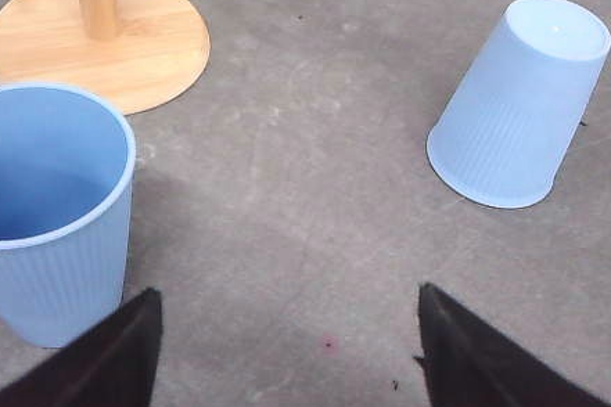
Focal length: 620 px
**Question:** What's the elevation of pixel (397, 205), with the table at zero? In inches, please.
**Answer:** It's 0.0 inches up.

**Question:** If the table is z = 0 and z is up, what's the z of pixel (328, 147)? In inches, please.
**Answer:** Its height is 0.0 inches.

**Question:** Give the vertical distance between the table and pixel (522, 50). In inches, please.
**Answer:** It's 4.1 inches up.

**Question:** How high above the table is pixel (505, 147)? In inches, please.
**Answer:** It's 1.8 inches up.

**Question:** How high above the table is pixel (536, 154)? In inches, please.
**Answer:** It's 1.8 inches up.

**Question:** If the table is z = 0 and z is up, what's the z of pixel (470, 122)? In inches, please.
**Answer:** It's 1.8 inches up.

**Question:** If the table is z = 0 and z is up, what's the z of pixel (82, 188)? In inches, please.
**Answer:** Its height is 2.0 inches.

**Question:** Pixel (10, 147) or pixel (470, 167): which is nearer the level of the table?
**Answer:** Pixel (470, 167) is lower.

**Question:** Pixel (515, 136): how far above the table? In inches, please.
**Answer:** Its height is 2.2 inches.

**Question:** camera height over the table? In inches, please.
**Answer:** It's 11.7 inches up.

